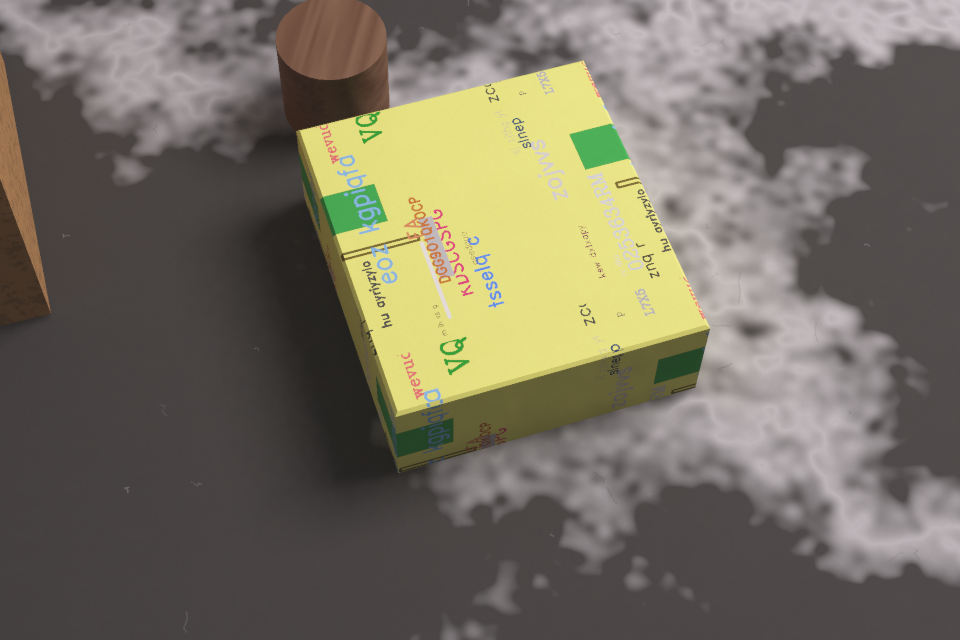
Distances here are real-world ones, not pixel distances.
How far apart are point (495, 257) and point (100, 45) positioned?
143mm

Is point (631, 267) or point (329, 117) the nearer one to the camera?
point (631, 267)

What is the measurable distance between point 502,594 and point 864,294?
0.404 ft

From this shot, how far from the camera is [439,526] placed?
1.272 ft

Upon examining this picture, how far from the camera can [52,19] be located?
1.535ft

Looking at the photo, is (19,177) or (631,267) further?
(19,177)

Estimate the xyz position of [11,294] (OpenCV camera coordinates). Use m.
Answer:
(-0.113, -0.006, 0.404)

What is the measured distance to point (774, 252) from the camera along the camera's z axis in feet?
1.410

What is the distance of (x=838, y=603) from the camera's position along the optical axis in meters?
0.379

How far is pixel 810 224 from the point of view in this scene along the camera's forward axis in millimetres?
435

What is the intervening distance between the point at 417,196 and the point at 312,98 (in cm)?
4.8

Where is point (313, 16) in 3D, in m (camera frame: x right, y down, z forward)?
(-0.043, -0.079, 0.434)

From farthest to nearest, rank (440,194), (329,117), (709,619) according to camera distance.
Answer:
(329,117) > (440,194) > (709,619)

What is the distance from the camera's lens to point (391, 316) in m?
0.384

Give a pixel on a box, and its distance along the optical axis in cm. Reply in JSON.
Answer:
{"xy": [498, 264], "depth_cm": 39.2}

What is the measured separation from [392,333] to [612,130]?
0.260 ft

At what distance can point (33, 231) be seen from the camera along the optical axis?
0.422 m

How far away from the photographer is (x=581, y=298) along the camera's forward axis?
387 mm
